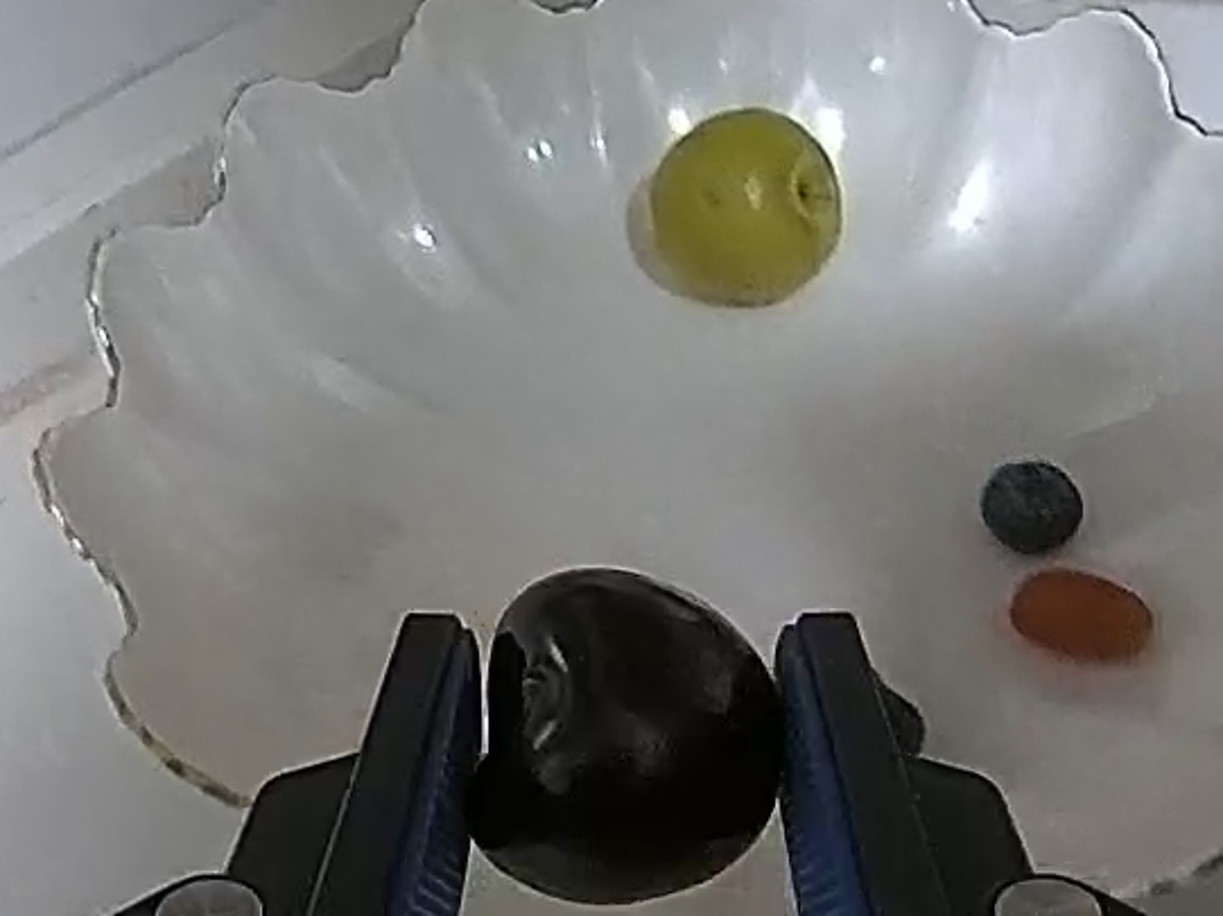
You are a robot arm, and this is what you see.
Does the green fruit at pixel (747, 197) measure less than 2 centimeters from side to side? Write 1 for yes and 0 for no.
Answer:
0
How far from the white scalloped bowl at pixel (408, 381) is the green fruit at pixel (747, 197), in centimeters? A rough figure will do.
Answer:
around 9 centimeters
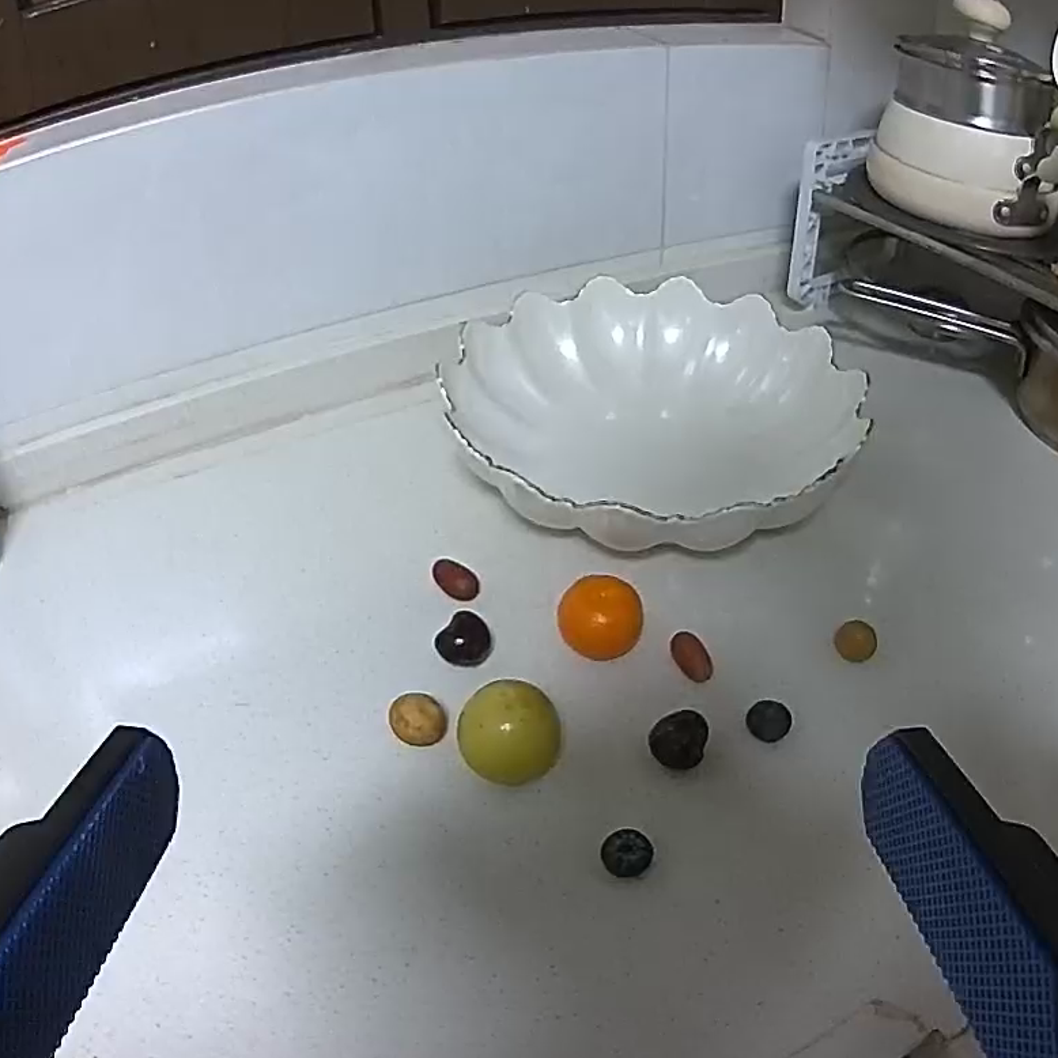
Does the yellow-green round fruit at pixel (510, 722) measure less than 10 centimeters from side to side? Write 1 for yes and 0 for no.
Answer:
1
How far from the white scalloped bowl at pixel (668, 415) is the dark berry at pixel (676, 740), in centimeters? A rough figure will do.
Answer:
around 29 centimeters
